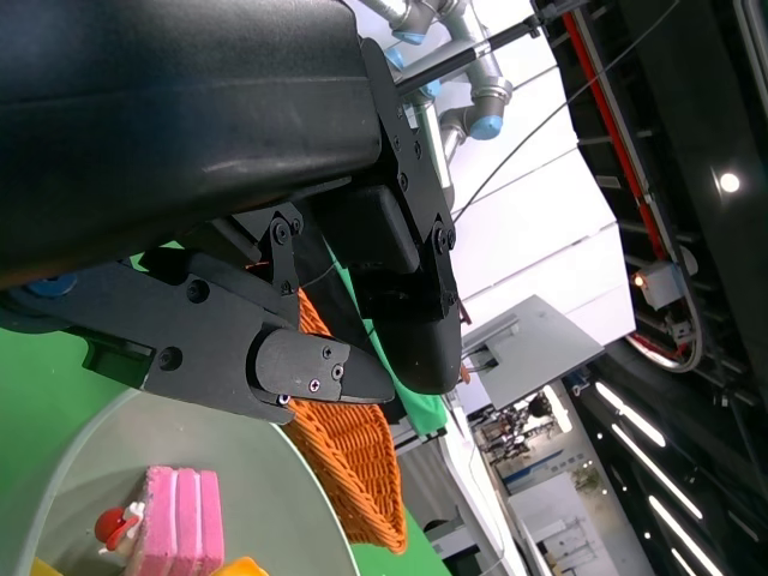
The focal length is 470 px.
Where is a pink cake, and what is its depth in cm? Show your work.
Location: (180, 543)
Opposite edges: (142, 521), (221, 521)
Size in the image = 221 − 142 = 79 px
Physical size ≈ 3.2 cm
Depth = focal length × physical size ÷ size in the image = 470 × 3.2 ÷ 79 = 19.0 cm
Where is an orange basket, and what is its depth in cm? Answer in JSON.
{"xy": [366, 504], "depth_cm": 34.6}
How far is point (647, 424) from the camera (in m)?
5.517
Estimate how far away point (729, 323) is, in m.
4.553
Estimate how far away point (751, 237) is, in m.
3.541
